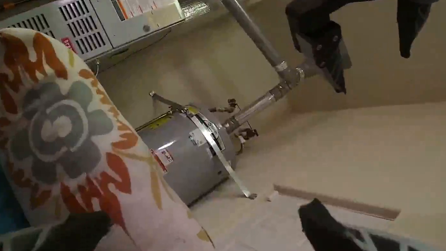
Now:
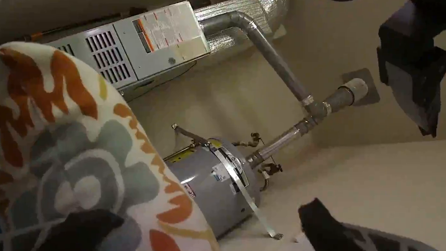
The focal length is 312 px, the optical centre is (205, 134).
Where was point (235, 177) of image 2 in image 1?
[212, 142]
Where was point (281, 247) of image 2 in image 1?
[256, 205]
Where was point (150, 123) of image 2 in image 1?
[128, 90]
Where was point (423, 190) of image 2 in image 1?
[388, 151]
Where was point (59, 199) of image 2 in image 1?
[44, 132]
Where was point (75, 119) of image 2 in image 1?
[52, 80]
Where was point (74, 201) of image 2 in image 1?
[54, 134]
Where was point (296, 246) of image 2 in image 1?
[269, 205]
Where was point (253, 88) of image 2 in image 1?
[229, 54]
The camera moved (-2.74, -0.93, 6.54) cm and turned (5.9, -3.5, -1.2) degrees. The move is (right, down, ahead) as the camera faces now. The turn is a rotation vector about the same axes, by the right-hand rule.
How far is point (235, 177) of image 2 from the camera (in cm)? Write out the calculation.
Same point in image 1: (212, 142)
Lens distortion: small
Corrected for the turn = (212, 142) rotated by (-5.9, 3.5, 1.2) degrees = (231, 175)
Parallax in x = 231 - 235 = -4 px, too small to triangulate
Estimated depth: about 199.3 cm
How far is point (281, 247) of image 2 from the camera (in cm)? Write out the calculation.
Same point in image 1: (256, 205)
Lens distortion: small
Corrected for the turn = (256, 205) rotated by (-5.9, 3.5, 1.2) degrees = (276, 242)
Parallax in x = 276 - 281 = -5 px, too small to triangulate
Estimated depth: about 175.9 cm
